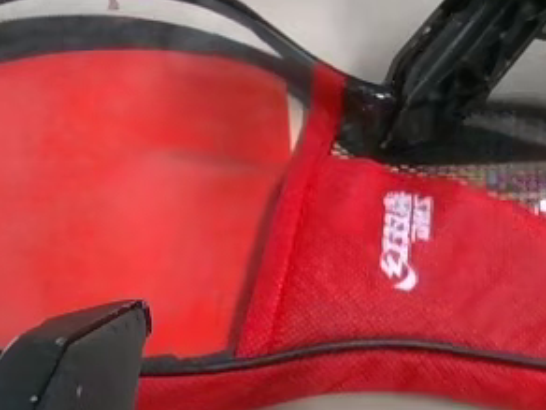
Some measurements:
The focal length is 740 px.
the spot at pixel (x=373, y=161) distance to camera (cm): 25.2
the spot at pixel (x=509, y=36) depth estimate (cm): 24.4
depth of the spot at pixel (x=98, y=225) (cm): 23.2
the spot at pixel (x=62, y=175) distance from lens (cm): 24.4
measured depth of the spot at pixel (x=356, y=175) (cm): 24.5
